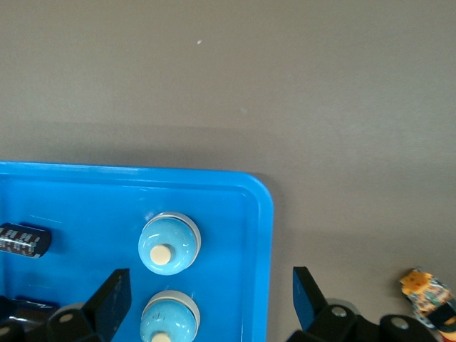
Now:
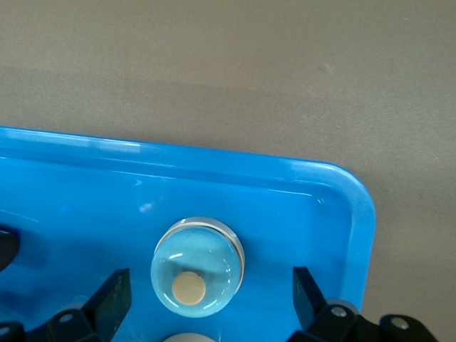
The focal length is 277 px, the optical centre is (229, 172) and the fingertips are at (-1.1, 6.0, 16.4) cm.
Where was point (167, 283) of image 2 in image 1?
[147, 253]
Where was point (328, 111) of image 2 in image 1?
[244, 138]
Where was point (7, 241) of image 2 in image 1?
[43, 237]
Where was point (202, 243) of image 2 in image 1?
[169, 227]
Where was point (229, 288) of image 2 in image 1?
[188, 254]
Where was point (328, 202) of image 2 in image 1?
[247, 197]
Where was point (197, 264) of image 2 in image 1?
[166, 240]
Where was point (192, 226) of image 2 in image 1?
[163, 217]
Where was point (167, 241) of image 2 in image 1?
[147, 227]
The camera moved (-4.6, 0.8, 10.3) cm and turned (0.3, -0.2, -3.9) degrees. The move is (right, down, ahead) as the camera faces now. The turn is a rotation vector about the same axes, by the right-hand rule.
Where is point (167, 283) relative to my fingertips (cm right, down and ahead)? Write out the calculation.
Same point in image 1: (147, 253)
Lens distortion: small
Without the rotation = (147, 253) rotated by (-0.3, 0.2, 3.9) degrees = (143, 249)
Parallax in y = 249 - 283 = -34 px
Pixels from centre = 249 - 172 = 77 px
Depth = (focal length * move down - pixels from centre * move ahead) / parallax = (277 * 0.8 - 77 * 10.3) / (-34) = (221.6 - 793.1) / (-34) = -571.5 / (-34) = 16.8 cm
Right of the camera = (x - centre x) * depth / focal length = (167 - 229) * 16.8 / 277 = -3.8 cm
Down from the camera = (y - centre y) * depth / focal length = (283 - 172) * 16.8 / 277 = 6.7 cm
Offset = (right, down, depth) - fingertips = (-3.8, 6.7, 16.8) - (-1.1, 6.0, 16.4) = (-2.7, 0.7, 0.4) cm
Between the fingers? maybe
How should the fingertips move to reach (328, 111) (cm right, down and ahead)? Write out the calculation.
Same point in image 1: (244, 138)
Lens distortion: small
Without the rotation = (244, 138) rotated by (-0.3, 0.2, 3.9) degrees = (247, 141)
Parallax in x = 247 - 328 = -81 px
Pixels from centre = 247 - 229 = 18 px
Depth = (focal length * move right - pixels from centre * move ahead) / parallax = (277 * (-4.6) - 18 * 10.3) / (-81) = (-1274.2 - 185.4) / (-81) = -1459.6 / (-81) = 18.0 cm
Right of the camera = (x - centre x) * depth / focal length = (328 - 229) * 18.0 / 277 = 6.4 cm
Down from the camera = (y - centre y) * depth / focal length = (111 - 172) * 18.0 / 277 = -4.0 cm
Offset = (right, down, depth) - fingertips = (6.4, -4.0, 18.0) - (-1.1, 6.0, 16.4) = (7.5, -10.0, 1.6) cm
Between the fingers? no
